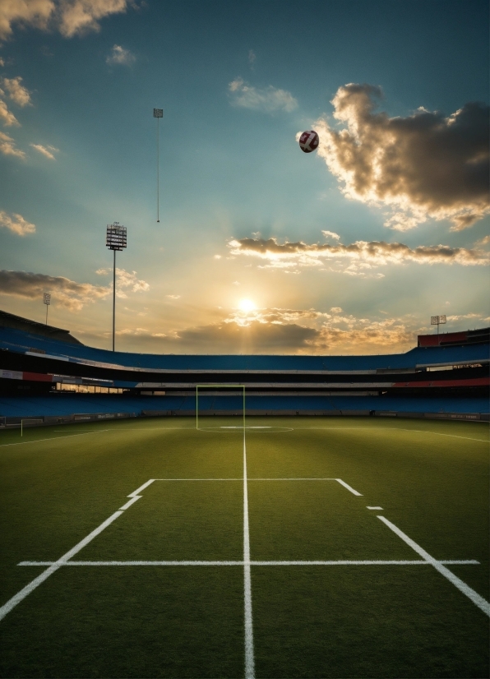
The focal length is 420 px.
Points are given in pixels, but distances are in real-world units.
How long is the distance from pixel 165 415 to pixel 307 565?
52797 millimetres

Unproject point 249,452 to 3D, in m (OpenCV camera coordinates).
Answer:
(0.20, 5.10, 19.14)

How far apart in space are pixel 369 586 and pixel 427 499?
218 inches

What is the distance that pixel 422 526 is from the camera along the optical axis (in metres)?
8.09

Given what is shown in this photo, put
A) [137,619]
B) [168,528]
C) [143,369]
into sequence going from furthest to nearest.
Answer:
[143,369] → [168,528] → [137,619]

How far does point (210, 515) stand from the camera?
28.8 feet

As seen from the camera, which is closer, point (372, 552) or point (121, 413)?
point (372, 552)

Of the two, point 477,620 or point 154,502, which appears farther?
point 154,502

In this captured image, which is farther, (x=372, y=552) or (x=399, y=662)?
(x=372, y=552)

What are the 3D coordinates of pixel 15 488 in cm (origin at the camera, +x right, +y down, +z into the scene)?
(-626, 406, 1155)

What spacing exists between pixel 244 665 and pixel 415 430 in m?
31.2

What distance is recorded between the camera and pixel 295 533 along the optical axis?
24.9 feet

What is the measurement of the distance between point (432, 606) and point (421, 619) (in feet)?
1.27

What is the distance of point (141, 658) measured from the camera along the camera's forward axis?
4.02 m

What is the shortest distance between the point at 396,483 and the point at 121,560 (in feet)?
27.8

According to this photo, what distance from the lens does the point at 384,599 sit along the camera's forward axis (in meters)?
5.16

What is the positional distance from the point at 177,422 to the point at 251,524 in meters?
36.7

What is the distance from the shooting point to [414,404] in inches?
2307

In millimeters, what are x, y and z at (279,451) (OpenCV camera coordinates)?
(1566, 5152, 19469)

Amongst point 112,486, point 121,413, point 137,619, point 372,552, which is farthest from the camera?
point 121,413

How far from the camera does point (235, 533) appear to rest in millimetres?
7609

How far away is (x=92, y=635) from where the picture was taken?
4.38 metres

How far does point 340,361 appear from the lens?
70875mm
